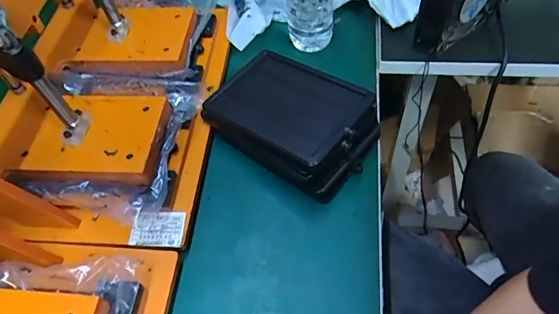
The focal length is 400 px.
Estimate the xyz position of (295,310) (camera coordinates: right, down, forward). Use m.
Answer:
(0.015, 0.148, 0.376)

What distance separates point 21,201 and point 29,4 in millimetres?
197

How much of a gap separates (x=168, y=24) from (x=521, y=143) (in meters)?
1.007

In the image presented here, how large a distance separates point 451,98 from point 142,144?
0.883 m

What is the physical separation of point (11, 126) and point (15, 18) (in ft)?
0.399

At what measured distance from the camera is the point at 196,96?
1.555 feet

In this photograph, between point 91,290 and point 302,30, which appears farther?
point 302,30

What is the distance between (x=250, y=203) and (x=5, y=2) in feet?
1.029

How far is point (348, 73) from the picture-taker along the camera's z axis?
0.583 meters

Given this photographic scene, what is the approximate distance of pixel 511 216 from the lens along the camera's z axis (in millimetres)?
583

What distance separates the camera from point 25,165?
417mm

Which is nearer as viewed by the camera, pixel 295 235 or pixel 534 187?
pixel 295 235

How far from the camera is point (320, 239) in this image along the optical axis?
41.4 centimetres

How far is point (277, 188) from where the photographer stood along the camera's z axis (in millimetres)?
447

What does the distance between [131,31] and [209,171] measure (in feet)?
0.733

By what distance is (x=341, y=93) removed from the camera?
0.442m

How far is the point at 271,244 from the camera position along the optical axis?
1.344 ft

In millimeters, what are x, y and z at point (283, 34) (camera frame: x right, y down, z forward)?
(6, -178, 586)

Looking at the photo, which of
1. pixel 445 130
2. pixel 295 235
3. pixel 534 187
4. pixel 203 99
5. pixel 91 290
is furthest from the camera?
pixel 445 130

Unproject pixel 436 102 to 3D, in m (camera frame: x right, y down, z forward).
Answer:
(0.422, -0.145, 1.064)

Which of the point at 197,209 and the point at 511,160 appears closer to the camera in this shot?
the point at 197,209

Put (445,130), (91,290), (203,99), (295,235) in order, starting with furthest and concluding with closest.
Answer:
(445,130) > (203,99) > (295,235) > (91,290)

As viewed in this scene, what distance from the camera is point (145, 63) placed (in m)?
0.491
